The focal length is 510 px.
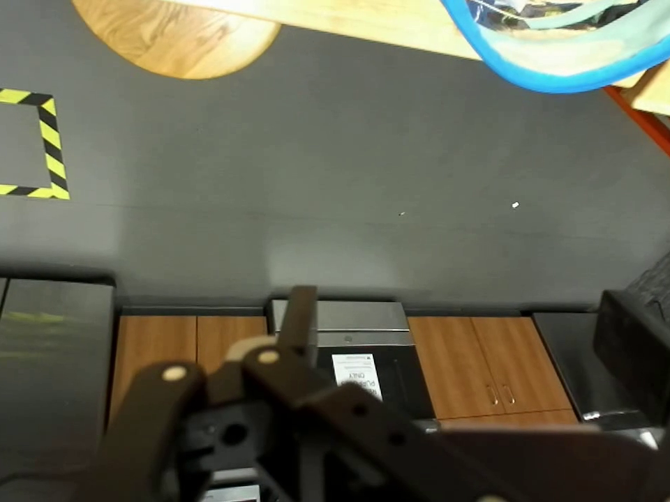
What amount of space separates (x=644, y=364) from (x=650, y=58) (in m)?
0.303

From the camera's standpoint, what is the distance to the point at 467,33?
285 mm

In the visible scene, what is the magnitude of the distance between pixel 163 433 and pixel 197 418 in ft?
0.033

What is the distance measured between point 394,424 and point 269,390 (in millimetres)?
29

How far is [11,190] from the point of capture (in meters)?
2.120

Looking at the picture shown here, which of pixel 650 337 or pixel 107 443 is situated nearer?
pixel 107 443

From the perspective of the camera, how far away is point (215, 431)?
0.366ft

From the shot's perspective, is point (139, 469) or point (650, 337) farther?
point (650, 337)

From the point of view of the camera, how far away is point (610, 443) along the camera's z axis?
0.087 meters

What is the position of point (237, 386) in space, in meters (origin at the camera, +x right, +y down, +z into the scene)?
(-0.021, 0.030, 0.113)

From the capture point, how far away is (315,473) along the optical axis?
3.77 inches

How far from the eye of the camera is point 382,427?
85 millimetres

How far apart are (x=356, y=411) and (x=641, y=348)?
87 millimetres

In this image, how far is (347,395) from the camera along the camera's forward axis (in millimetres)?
94

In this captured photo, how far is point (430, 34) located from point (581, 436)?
1.858ft

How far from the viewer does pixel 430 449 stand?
0.080 m

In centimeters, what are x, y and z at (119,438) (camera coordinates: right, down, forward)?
(-3.7, 3.2, 9.0)

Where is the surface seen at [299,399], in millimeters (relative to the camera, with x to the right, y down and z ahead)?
(-7, 28, 97)

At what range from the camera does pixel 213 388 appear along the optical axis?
0.368 ft

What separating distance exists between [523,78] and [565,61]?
4.7cm

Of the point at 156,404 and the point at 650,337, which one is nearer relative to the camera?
the point at 156,404
